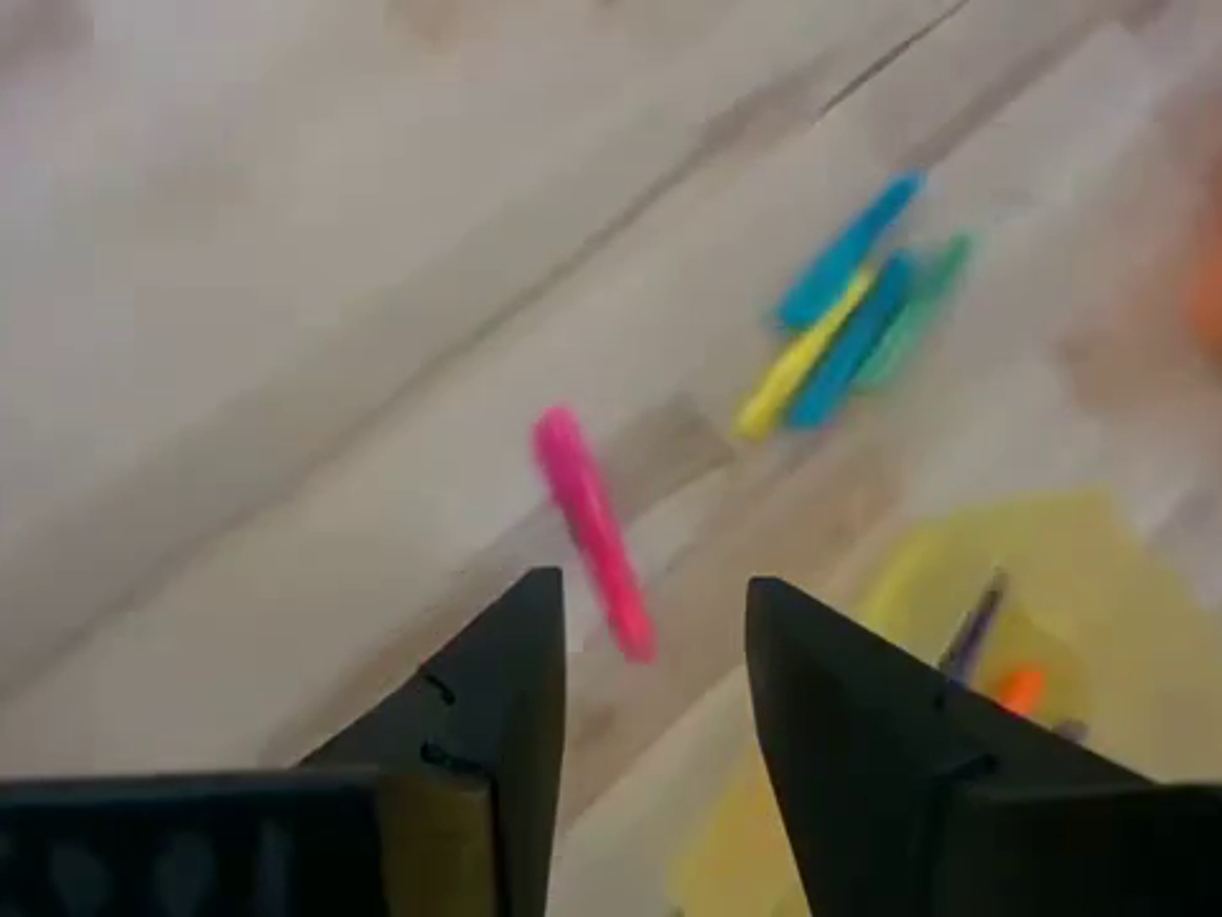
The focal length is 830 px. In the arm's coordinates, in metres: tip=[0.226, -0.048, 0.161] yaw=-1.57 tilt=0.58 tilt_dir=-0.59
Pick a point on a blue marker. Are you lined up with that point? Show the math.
Blue marker: at (828, 271)
Where the gripper would land: (450, 588)
Gap right in the picture ≈ 0.135 m
Gap up in the picture ≈ 0.114 m
Picture right, in the arm's axes = (cos(yaw), sin(yaw)) = (cos(-1.57), sin(-1.57)) = (0.001, -1.000)
Picture up, in the arm's axes = (-sin(yaw), cos(yaw)) = (1.000, 0.001)
Move = gap right × picture right + gap up × picture up = 0.135 × (0.001, -1.000) + 0.114 × (1.000, 0.001) = (0.114, -0.135) m
Goal = tip + move = (0.226, -0.048) + (0.114, -0.135) = (0.340, -0.183) m
Length of the move = √(0.114² + (-0.135)²) = 0.177 m
Lined up (within 0.02 m)? 0.177 ≥ 0.02, so no
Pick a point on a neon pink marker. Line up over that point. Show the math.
Neon pink marker: at (568, 467)
Where the gripper would land: (450, 588)
Gap right in the picture ≈ 0.037 m
Gap up in the picture ≈ 0.039 m
Picture right, in the arm's axes = (cos(yaw), sin(yaw)) = (cos(-1.57), sin(-1.57)) = (0.001, -1.000)
Picture up, in the arm's axes = (-sin(yaw), cos(yaw)) = (1.000, 0.001)
Move = gap right × picture right + gap up × picture up = 0.037 × (0.001, -1.000) + 0.039 × (1.000, 0.001) = (0.039, -0.037) m
Goal = tip + move = (0.226, -0.048) + (0.039, -0.037) = (0.265, -0.085) m
Length of the move = √(0.039² + (-0.037)²) = 0.054 m
Lined up before the move (within 0.02 m)? 0.054 ≥ 0.02, so no
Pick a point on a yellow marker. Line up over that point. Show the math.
Yellow marker: at (762, 411)
Where the gripper would land: (450, 588)
Gap right in the picture ≈ 0.107 m
Gap up in the picture ≈ 0.061 m
Picture right, in the arm's axes = (cos(yaw), sin(yaw)) = (cos(-1.57), sin(-1.57)) = (0.001, -1.000)
Picture up, in the arm's axes = (-sin(yaw), cos(yaw)) = (1.000, 0.001)
Move = gap right × picture right + gap up × picture up = 0.107 × (0.001, -1.000) + 0.061 × (1.000, 0.001) = (0.061, -0.107) m
Goal = tip + move = (0.226, -0.048) + (0.061, -0.107) = (0.287, -0.155) m
Length of the move = √(0.061² + (-0.107)²) = 0.123 m
Lined up before the move (within 0.02 m)? 0.123 ≥ 0.02, so no
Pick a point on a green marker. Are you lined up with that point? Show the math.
Green marker: at (943, 268)
Where the gripper would land: (450, 588)
Gap right in the picture ≈ 0.188 m
Gap up in the picture ≈ 0.121 m
Picture right, in the arm's axes = (cos(yaw), sin(yaw)) = (cos(-1.57), sin(-1.57)) = (0.001, -1.000)
Picture up, in the arm's axes = (-sin(yaw), cos(yaw)) = (1.000, 0.001)
Move = gap right × picture right + gap up × picture up = 0.188 × (0.001, -1.000) + 0.121 × (1.000, 0.001) = (0.121, -0.188) m
Goal = tip + move = (0.226, -0.048) + (0.121, -0.188) = (0.347, -0.236) m
Length of the move = √(0.121² + (-0.188)²) = 0.224 m
Lined up (within 0.02 m)? 0.224 ≥ 0.02, so no
